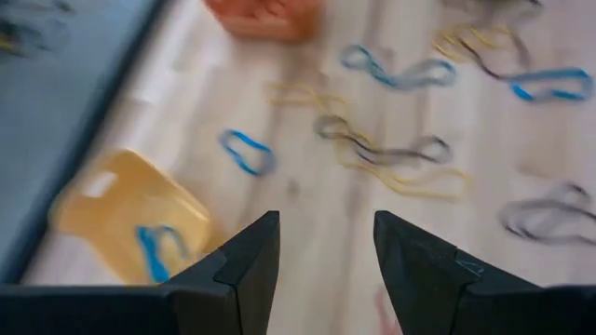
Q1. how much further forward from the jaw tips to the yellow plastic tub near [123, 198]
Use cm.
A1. 22 cm

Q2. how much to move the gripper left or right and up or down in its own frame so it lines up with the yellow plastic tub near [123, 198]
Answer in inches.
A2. 9 in to the left, 4 in down

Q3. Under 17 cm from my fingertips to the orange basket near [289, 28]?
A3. no

